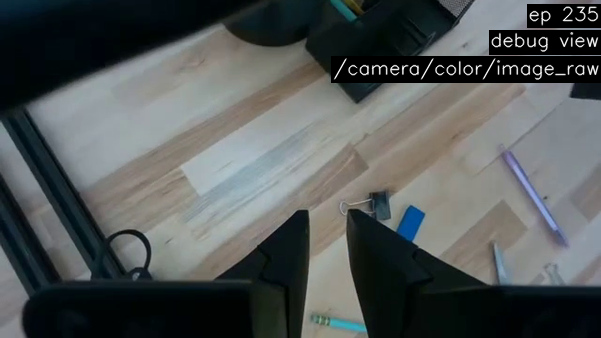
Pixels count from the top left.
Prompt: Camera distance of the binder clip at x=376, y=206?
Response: 360 millimeters

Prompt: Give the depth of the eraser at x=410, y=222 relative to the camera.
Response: 361 millimeters

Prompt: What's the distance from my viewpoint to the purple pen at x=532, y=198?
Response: 389 millimeters

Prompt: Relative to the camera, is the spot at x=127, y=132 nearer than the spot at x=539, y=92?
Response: yes

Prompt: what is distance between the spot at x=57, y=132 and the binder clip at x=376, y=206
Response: 378 millimeters

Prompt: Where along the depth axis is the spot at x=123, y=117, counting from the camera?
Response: 358 millimeters

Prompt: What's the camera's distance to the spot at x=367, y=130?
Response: 388 millimeters

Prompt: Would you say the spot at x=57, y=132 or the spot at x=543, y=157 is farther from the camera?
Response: the spot at x=543, y=157

